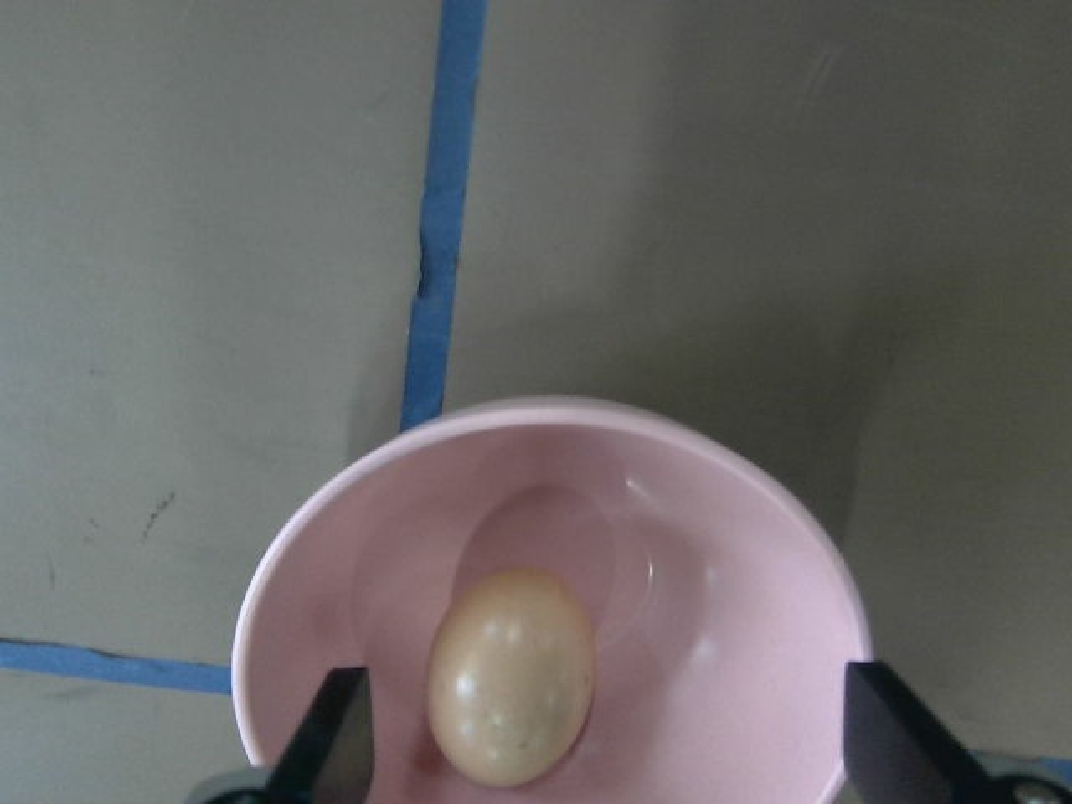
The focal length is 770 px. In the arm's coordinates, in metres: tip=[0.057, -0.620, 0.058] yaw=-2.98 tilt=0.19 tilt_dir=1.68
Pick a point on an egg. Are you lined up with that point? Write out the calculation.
Egg: at (511, 675)
Going straight down, the gripper lands at: (588, 559)
Offset right in the image ~ -0.020 m
Offset up in the image ~ -0.019 m
Image right, in the arm's axes = (cos(yaw), sin(yaw)) = (cos(-2.98), sin(-2.98)) = (-0.987, -0.161)
Image up, in the arm's axes = (-sin(yaw), cos(yaw)) = (0.161, -0.987)
Move = offset right * image right + offset up * image up = -0.020 * (-0.987, -0.161) + (-0.019) * (0.161, -0.987) = (0.017, 0.022) m
New position = tip + move = (0.057, -0.620) + (0.017, 0.022) = (0.074, -0.598) m
Distance to move = sqrt(0.017**2 + 0.022**2) = 0.028 m
Lined up (within 0.02 m)? 0.028 >= 0.02, so no
